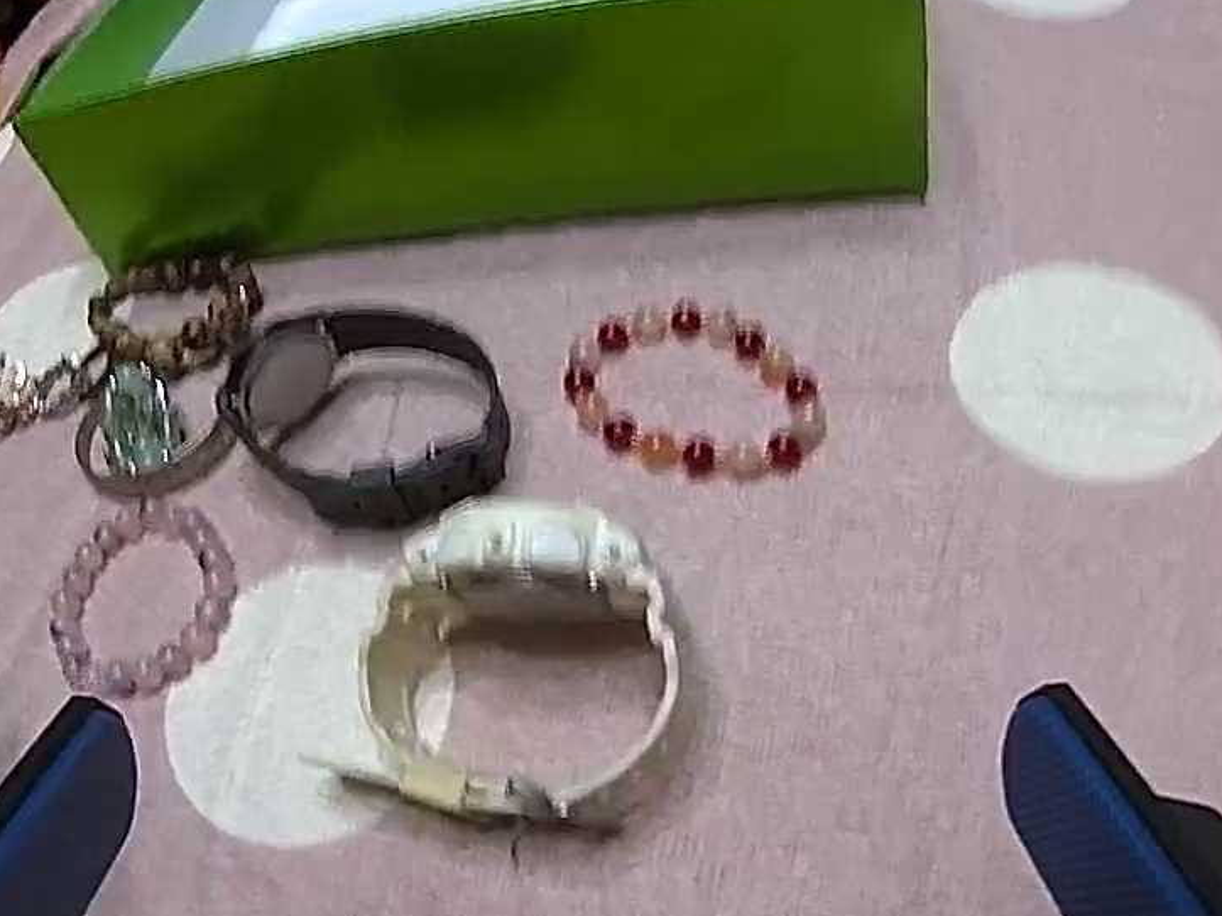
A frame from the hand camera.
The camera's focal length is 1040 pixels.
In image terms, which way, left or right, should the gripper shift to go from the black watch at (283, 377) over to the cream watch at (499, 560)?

Right

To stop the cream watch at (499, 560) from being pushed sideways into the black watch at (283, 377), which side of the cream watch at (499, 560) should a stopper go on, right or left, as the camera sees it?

Left

